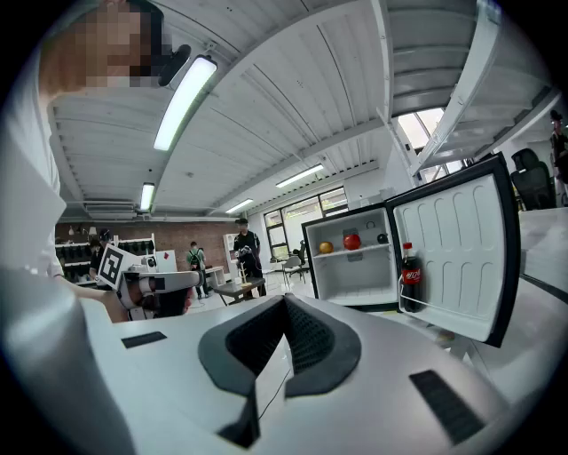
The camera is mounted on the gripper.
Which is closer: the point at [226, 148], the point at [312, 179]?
the point at [226, 148]
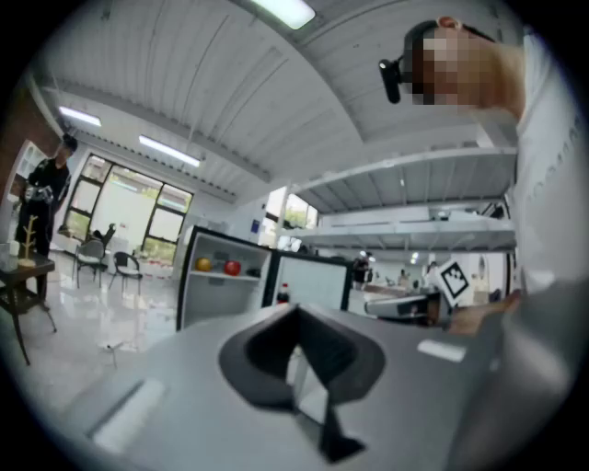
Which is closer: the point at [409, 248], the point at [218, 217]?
the point at [409, 248]
